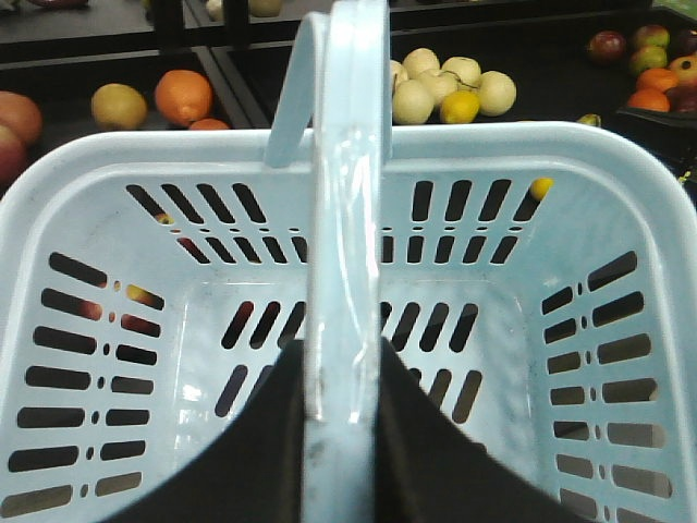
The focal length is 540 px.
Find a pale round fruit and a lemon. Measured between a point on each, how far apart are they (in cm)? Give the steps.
Pale round fruit: pixel (120, 108), depth ≈ 83.2 cm
Lemon: pixel (459, 108), depth ≈ 92.9 cm
Difference in the image plane ≈ 54.3 cm
Depth difference = 92.9 - 83.2 = 9.7 cm
Straight-line distance = √(difference in the image plane² + depth difference²) = √(54.3² + 9.7²) = 55.2 cm
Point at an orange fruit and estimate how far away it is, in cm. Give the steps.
Pixel: (182, 92)
Edges: (174, 123), (192, 70)
Apparent size = √((192 - 174)² + (123 - 70)²) = 56 px
Actual size ≈ 9.5 cm
Distance from the camera = focal length × actual size / apparent size = 540 × 9.5 / 56 = 91.6 cm
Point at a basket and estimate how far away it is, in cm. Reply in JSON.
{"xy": [158, 280], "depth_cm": 30.4}
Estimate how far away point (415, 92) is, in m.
0.913
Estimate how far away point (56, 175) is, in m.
0.221
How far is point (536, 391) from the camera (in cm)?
30.4
